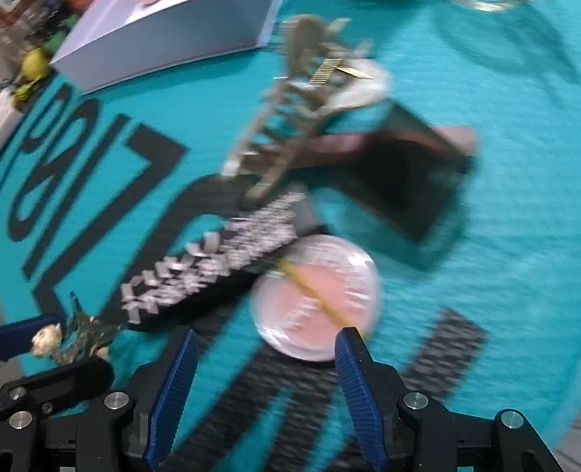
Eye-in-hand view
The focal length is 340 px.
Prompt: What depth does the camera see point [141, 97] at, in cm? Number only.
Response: 25.5

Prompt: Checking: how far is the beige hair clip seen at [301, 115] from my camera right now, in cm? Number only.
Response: 14.4

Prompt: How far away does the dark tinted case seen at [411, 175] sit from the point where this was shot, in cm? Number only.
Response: 12.6

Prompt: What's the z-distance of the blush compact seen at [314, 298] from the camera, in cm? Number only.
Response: 14.3

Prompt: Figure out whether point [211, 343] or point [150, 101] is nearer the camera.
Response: point [211, 343]

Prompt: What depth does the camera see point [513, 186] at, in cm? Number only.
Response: 13.9

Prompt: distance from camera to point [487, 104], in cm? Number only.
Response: 15.6

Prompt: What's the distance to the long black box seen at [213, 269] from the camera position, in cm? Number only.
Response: 15.5

